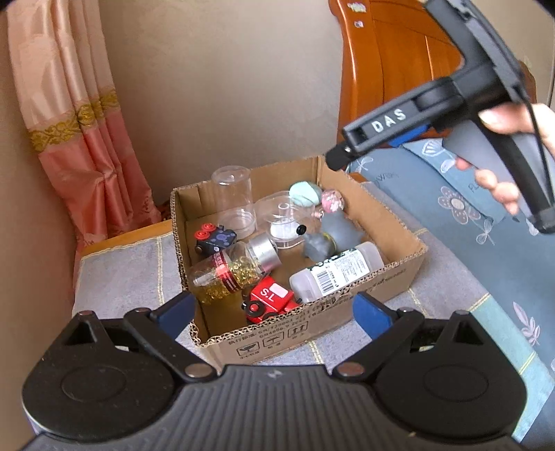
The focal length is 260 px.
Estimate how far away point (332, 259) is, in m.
0.241
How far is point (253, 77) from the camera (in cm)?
74.7
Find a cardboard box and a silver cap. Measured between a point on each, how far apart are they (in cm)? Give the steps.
Cardboard box: pixel (222, 335), depth ≈ 18.7 cm
Silver cap: pixel (263, 248), depth ≈ 25.7 cm
Difference across the image ≈ 7.1 cm
Depth difference = 25.7 − 18.7 = 7.0 cm
Straight-line distance = √(difference across the image² + depth difference²) = √(7.1² + 7.0²) = 10.0 cm
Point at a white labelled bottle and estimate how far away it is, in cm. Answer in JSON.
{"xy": [318, 281], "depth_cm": 22.7}
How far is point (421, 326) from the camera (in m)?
0.081
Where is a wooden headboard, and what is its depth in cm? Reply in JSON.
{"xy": [395, 49], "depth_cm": 63.8}
